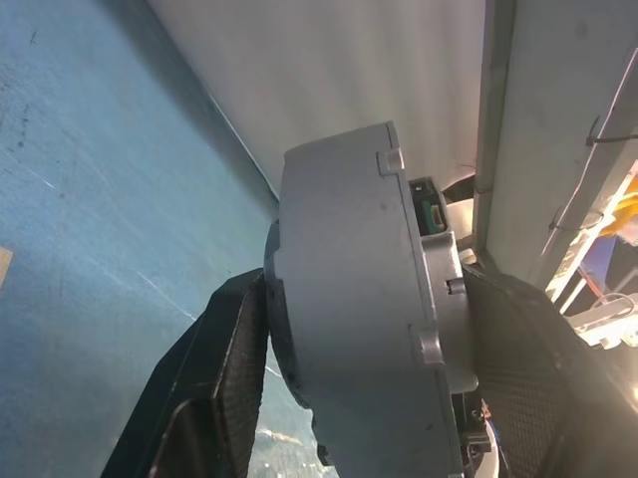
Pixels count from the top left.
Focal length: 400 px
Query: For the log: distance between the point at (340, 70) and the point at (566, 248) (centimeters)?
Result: 38.1 centimetres
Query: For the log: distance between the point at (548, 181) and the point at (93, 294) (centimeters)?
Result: 46.6 centimetres
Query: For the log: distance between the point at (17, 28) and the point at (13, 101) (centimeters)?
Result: 6.5 centimetres
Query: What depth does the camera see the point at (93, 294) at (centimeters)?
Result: 18.6 centimetres
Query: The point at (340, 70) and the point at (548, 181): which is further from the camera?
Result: the point at (340, 70)
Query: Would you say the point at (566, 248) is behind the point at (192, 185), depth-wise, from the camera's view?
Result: yes
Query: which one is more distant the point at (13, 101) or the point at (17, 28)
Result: the point at (17, 28)
